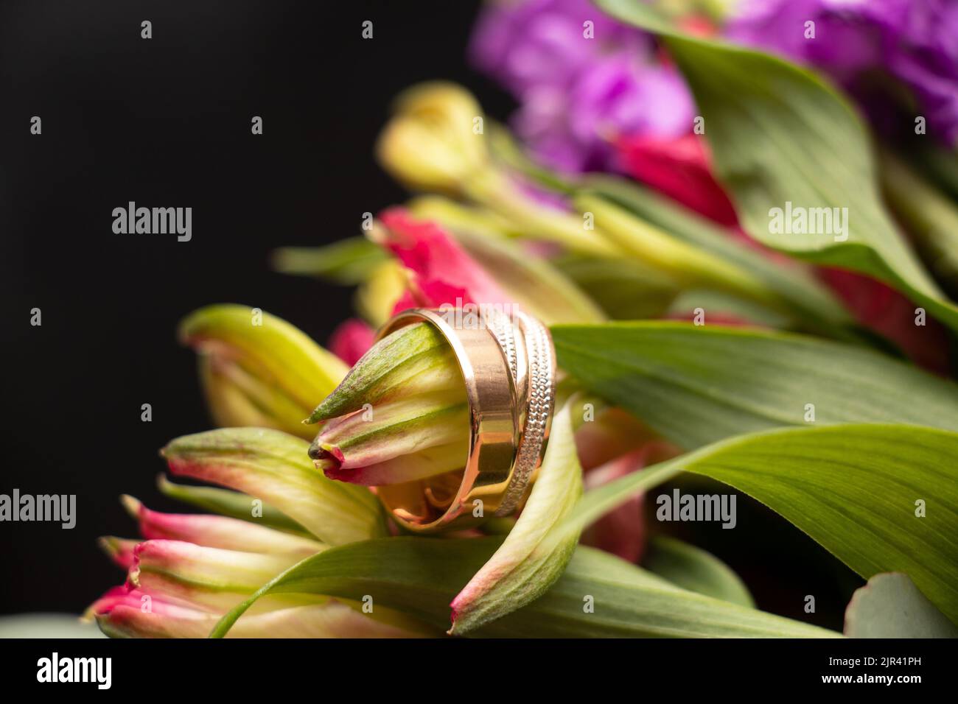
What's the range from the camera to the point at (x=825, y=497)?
Around 13.0 cm.

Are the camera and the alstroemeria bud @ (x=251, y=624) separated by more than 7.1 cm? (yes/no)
Yes.

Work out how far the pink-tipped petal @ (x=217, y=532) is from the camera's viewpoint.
Around 13.2 cm.

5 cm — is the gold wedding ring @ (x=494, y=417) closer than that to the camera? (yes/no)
No.

